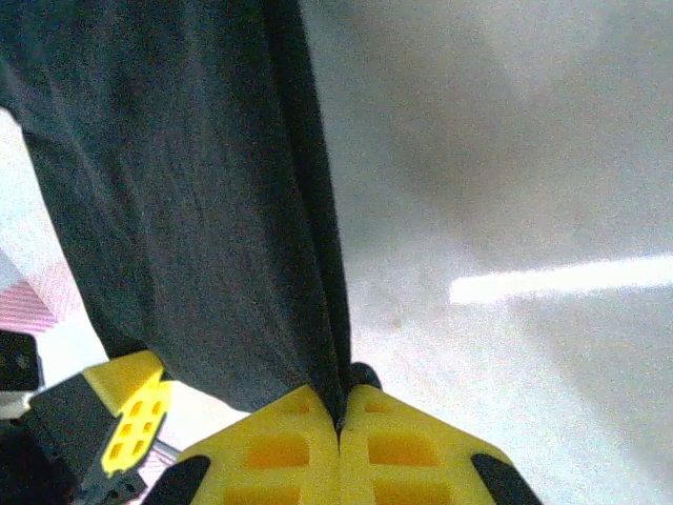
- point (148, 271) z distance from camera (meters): 0.220
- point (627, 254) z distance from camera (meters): 0.099
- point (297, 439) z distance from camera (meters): 0.070
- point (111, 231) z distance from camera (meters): 0.233
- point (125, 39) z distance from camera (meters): 0.152
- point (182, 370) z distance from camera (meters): 0.232
